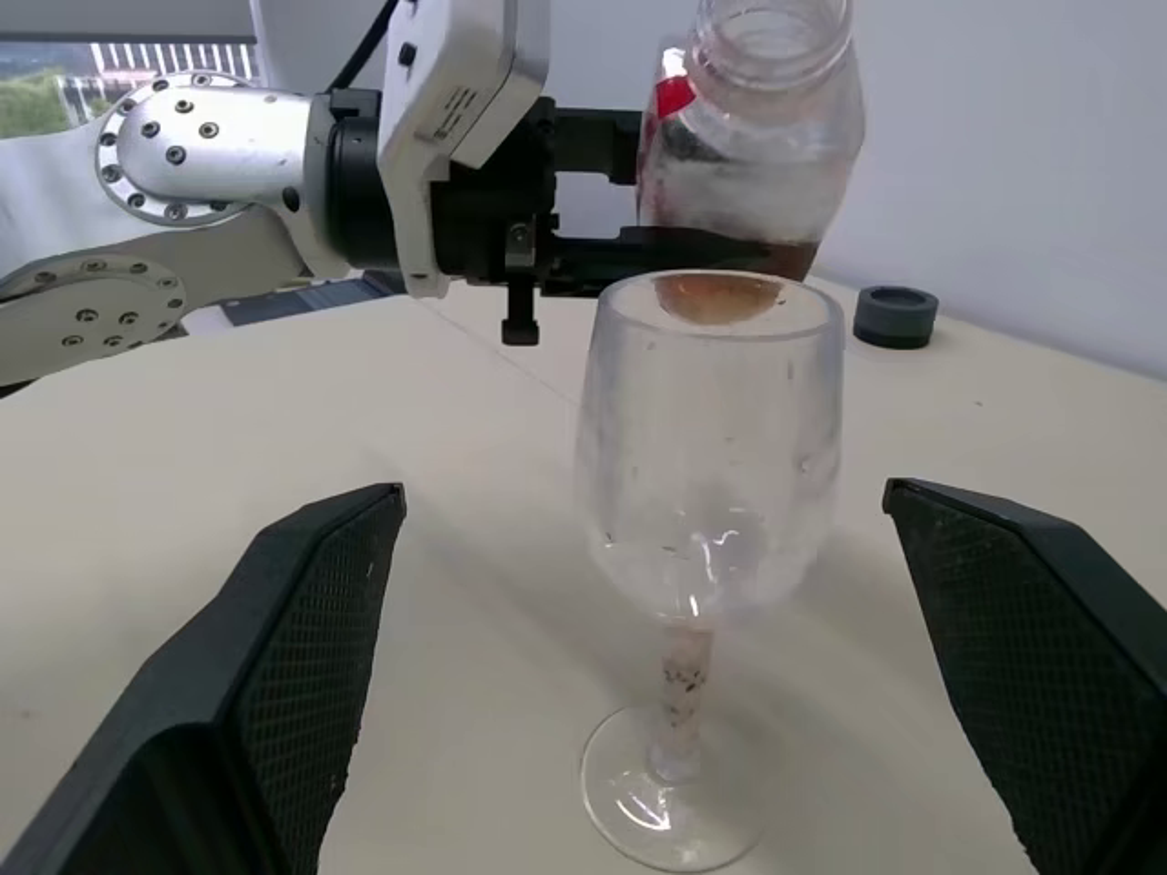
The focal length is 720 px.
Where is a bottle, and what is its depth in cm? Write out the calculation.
Pixel: (752, 137)
Edge pixels: (652, 95), (858, 149)
Apparent span = sqrt((858 - 652)^2 + (149 - 95)^2) = 213 px
Physical span: about 6.1 cm
Distance = focal length * physical span / apparent span = 720 * 6.1 / 213 = 20.6 cm
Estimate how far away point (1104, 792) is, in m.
0.062
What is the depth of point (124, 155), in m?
0.223
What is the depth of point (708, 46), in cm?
19.0
